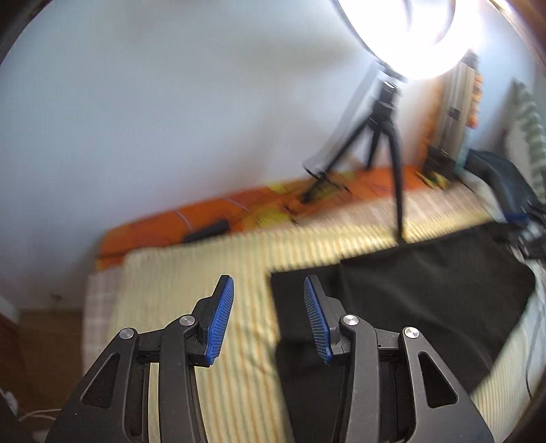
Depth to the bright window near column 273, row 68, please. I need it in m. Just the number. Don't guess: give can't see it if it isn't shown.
can't see it

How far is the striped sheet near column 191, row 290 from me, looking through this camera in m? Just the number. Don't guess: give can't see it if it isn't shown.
0.229

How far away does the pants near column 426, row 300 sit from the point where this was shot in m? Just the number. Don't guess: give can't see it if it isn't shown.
0.186

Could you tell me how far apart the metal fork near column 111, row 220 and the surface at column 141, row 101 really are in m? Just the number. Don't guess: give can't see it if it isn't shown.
can't see it

